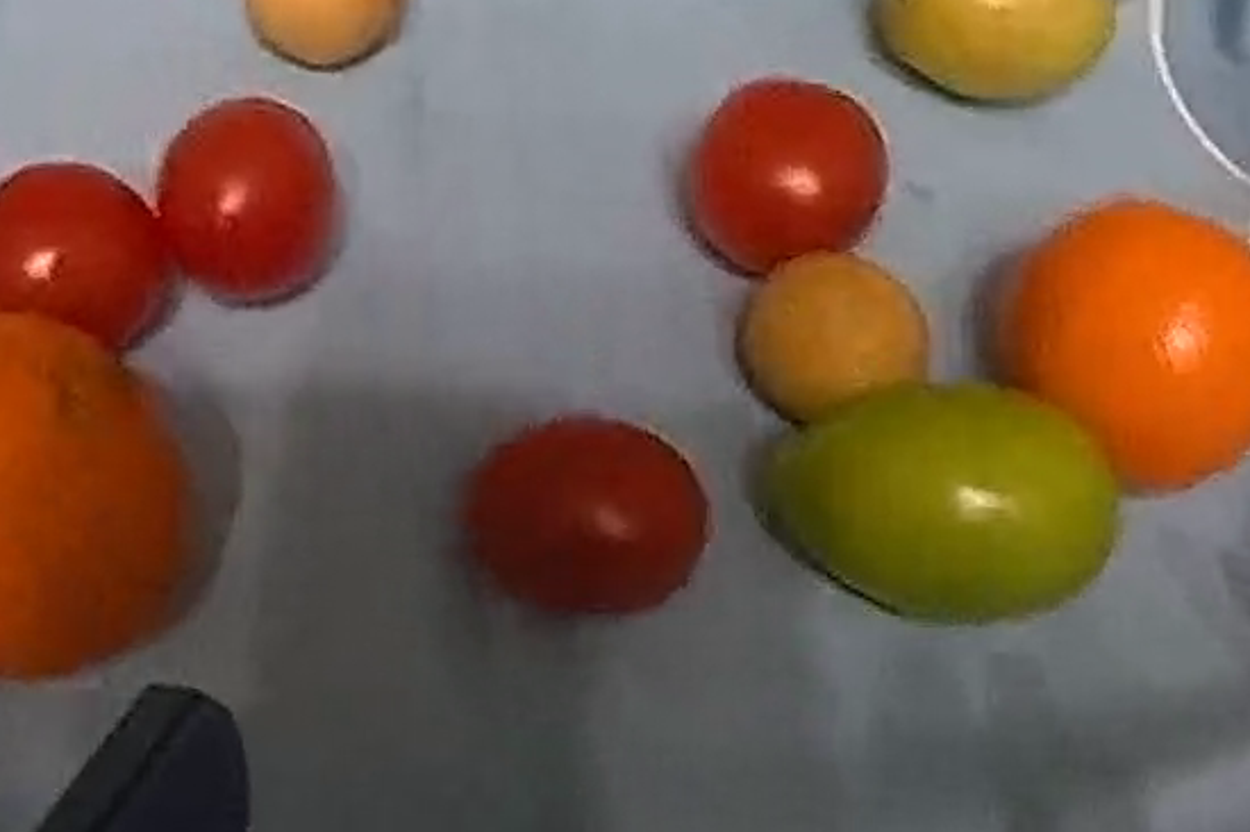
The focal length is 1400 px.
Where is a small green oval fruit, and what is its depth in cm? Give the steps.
Location: (948, 501)
Edges: (764, 503), (1117, 503)
Apparent size = 1117 - 764 = 353 px
Actual size ≈ 4.7 cm
Depth = focal length · actual size / apparent size = 1400 · 4.7 / 353 = 18.6 cm
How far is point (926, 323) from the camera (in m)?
0.206
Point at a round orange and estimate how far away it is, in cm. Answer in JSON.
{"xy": [14, 480], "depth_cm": 12.7}
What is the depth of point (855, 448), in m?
0.180
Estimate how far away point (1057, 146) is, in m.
0.265
